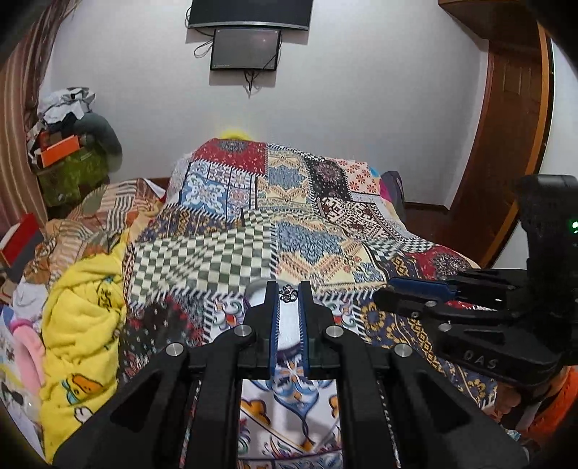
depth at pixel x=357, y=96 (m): 1.3
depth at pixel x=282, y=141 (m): 1.4
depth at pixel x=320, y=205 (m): 0.7
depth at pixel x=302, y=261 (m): 0.3
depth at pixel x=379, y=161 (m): 1.6
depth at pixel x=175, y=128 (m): 1.2
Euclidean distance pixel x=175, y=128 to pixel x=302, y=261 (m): 1.4
